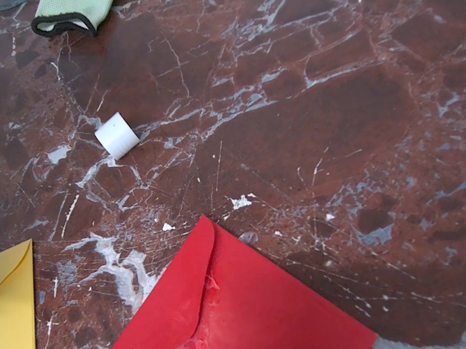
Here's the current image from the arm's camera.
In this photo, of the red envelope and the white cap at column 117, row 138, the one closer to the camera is the red envelope.
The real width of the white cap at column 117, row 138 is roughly 2.2 centimeters.
